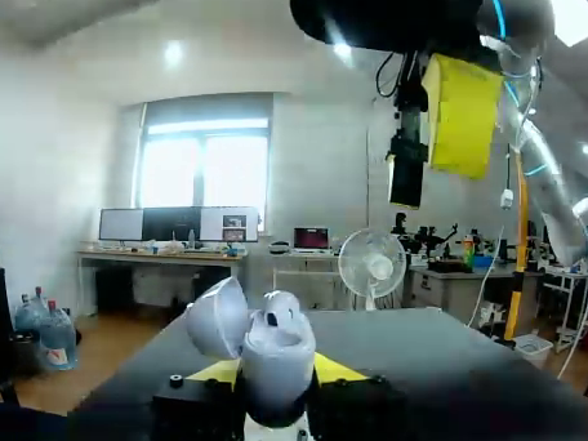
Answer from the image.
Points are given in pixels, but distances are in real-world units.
Input: Distance of the point at (172, 350) relative to the point at (228, 264)?
Output: 171cm
Input: Can you tell me which is farther away, the point at (172, 350) or the point at (133, 205)?
Output: the point at (133, 205)
Input: Give the depth of the point at (228, 264) relative to the camera.
Output: 206cm
Input: Along the viewing direction, how far away is the point at (79, 101)?
Output: 194cm
Input: what depth is the point at (254, 378) at
Output: 9cm
Input: Hey, which is nearer the camera, the point at (428, 439) or the point at (235, 191)?
Output: the point at (428, 439)
Input: Find the real distance, not the image one, between the point at (235, 191) and the point at (79, 101).
Output: 205cm
